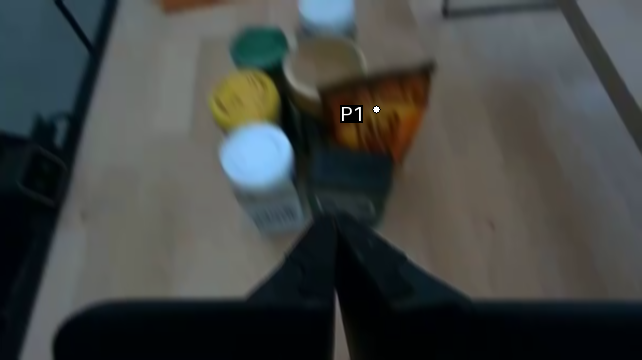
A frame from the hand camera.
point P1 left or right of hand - right
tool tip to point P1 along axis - 6 inches
